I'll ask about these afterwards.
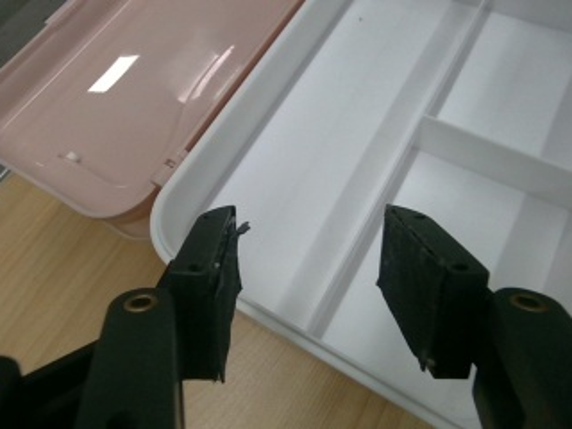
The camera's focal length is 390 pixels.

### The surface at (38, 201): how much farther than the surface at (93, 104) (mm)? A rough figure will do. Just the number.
73

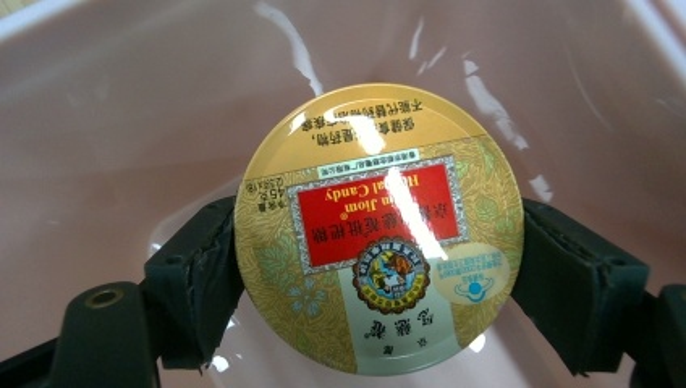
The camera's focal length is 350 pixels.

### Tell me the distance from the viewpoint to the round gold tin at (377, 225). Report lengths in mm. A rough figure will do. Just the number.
79

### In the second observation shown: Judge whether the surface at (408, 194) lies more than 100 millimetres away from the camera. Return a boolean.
false

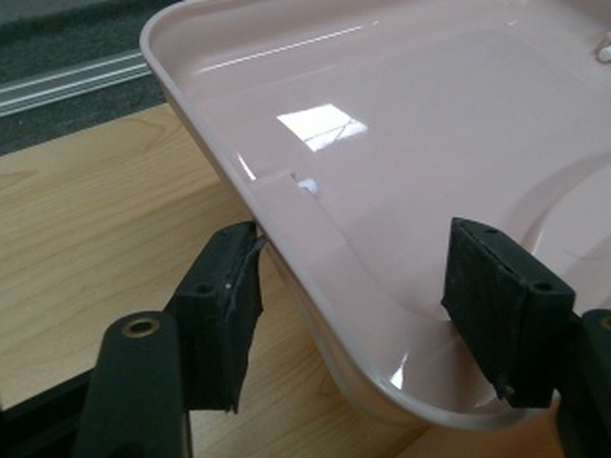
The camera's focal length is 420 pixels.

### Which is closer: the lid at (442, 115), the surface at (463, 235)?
surface at (463, 235)

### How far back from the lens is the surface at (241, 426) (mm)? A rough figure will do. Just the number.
177

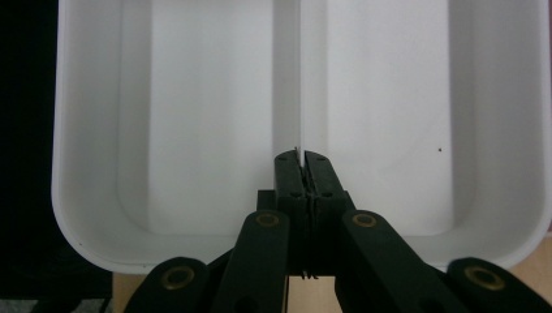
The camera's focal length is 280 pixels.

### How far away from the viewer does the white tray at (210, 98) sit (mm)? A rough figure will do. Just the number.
200

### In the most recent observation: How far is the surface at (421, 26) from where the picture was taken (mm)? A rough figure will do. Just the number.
203

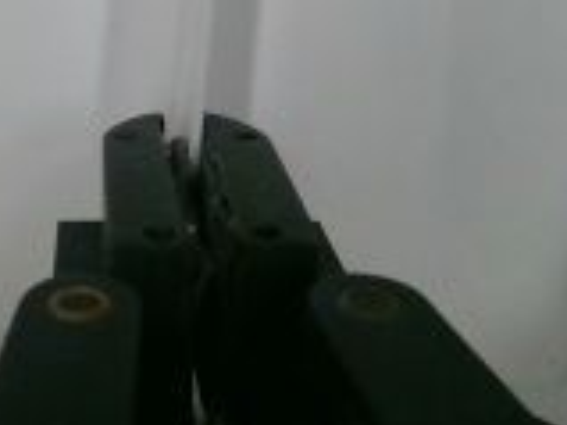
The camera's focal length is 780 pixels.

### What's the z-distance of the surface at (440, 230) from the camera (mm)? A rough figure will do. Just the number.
216

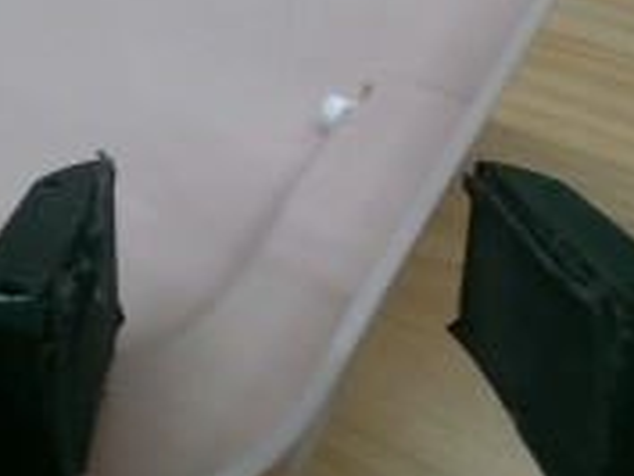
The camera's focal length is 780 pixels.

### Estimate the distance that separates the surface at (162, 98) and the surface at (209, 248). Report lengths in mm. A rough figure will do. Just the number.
38

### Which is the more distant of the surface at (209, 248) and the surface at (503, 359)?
surface at (209, 248)

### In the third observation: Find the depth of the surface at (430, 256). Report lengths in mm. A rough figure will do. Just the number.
114

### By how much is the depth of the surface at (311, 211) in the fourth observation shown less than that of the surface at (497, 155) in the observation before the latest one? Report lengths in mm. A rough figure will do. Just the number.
136

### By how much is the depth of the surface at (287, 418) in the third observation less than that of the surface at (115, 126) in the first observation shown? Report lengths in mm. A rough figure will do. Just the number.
48

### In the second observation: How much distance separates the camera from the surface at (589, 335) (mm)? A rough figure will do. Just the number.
65

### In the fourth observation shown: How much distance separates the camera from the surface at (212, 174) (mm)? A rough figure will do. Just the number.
198

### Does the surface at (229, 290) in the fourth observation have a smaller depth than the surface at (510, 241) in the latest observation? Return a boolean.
true

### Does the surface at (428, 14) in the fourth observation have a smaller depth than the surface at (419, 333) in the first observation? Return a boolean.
false

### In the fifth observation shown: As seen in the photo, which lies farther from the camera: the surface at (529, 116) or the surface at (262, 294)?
surface at (529, 116)

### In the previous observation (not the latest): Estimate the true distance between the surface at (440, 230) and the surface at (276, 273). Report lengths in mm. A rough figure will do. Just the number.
140

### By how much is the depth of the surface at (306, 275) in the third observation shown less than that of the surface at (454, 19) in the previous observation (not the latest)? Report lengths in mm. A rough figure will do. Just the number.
137

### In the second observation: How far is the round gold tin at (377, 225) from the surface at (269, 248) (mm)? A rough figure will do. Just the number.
25

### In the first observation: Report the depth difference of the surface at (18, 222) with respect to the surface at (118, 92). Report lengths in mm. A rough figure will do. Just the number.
64

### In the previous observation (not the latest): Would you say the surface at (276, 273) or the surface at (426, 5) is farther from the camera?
surface at (426, 5)

